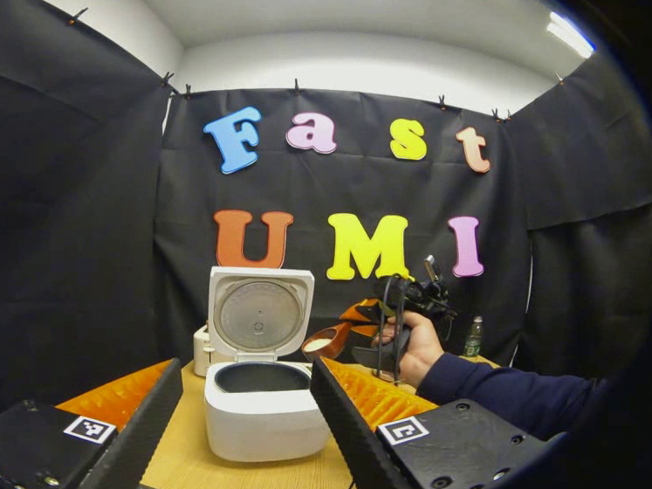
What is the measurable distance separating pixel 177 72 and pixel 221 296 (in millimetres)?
2057

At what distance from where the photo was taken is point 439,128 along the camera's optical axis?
1.23m

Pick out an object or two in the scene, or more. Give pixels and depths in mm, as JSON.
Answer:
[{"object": "white rice cooker", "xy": [266, 416], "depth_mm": 326}]

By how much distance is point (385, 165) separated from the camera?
1.18m

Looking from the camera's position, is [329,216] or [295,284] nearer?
[295,284]

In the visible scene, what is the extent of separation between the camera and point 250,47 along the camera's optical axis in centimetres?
155.3

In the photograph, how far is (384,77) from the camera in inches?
59.91

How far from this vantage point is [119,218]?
765mm

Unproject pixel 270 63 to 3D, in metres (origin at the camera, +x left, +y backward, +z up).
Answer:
(0.298, -1.532, 1.439)

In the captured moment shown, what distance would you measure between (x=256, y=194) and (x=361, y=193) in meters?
0.44

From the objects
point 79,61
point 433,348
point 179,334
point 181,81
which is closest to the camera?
point 433,348

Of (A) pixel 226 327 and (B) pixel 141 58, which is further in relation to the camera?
(B) pixel 141 58

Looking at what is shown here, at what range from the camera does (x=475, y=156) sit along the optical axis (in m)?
1.21

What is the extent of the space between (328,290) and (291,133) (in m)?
0.77

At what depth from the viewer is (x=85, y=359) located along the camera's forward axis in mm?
566

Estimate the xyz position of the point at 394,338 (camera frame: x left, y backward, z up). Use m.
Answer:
(-0.097, -0.350, -0.141)

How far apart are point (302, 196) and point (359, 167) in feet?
0.97

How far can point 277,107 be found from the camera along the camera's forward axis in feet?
3.69
